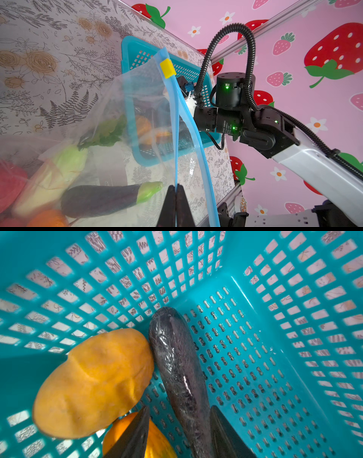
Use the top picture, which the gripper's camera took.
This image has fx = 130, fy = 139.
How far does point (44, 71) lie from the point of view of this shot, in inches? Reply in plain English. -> The distance from the camera to point (44, 71) is 10 in.
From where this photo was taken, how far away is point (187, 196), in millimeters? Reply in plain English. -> In this image, the depth of point (187, 196) is roughly 443 mm.
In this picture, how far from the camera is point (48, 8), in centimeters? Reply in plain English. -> The z-distance from the camera to point (48, 8) is 27 cm.
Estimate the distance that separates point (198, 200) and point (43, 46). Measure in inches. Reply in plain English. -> As the crow flies, point (198, 200) to point (43, 46) is 23 in.
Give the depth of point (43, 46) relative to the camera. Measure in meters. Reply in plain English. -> The distance from the camera to point (43, 46) is 0.25 m.
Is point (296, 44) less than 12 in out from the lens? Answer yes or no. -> no
